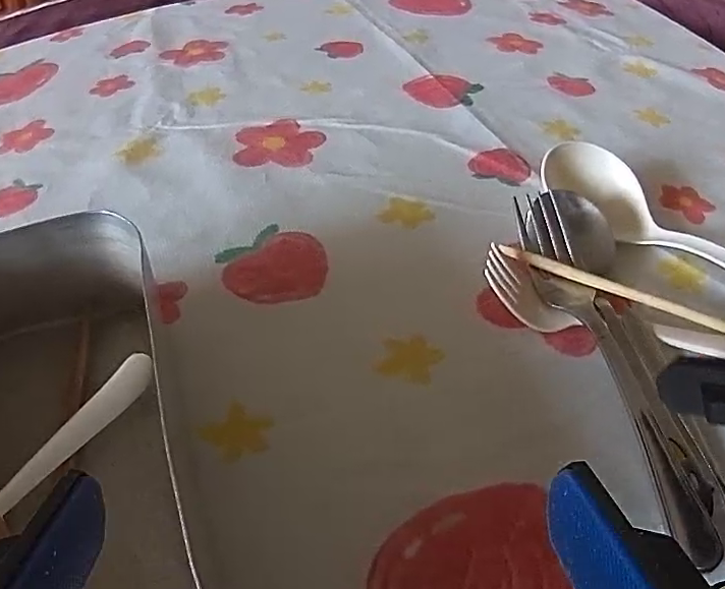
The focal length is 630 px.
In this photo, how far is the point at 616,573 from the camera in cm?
8.7

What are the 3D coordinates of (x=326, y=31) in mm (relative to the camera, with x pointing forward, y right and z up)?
(490, -28, 220)

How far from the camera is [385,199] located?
32.1 cm

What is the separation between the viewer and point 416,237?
29.9 centimetres

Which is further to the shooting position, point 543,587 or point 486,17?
point 486,17

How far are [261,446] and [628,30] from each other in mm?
519

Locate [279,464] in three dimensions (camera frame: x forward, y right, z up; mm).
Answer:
(213, -29, -60)

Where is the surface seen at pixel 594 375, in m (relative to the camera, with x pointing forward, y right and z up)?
(0.239, 0.094, -0.032)

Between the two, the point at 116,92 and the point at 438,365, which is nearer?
the point at 438,365

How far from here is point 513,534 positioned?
19.3cm

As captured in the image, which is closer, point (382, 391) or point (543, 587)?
point (543, 587)

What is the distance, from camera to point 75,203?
1.059ft

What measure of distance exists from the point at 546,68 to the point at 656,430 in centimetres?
31.8

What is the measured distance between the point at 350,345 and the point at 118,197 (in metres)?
0.167

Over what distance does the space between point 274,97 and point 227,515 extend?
292mm

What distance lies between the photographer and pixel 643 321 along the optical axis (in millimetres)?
257

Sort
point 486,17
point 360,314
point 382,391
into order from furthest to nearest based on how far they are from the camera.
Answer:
point 486,17 > point 360,314 > point 382,391

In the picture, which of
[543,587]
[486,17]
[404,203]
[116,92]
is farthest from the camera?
[486,17]

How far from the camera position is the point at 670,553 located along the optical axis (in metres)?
0.084

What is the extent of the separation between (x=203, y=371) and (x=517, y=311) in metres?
0.132

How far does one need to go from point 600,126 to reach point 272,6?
33.0cm

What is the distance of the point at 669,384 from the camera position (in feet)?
0.640

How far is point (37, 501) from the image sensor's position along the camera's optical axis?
0.644 feet
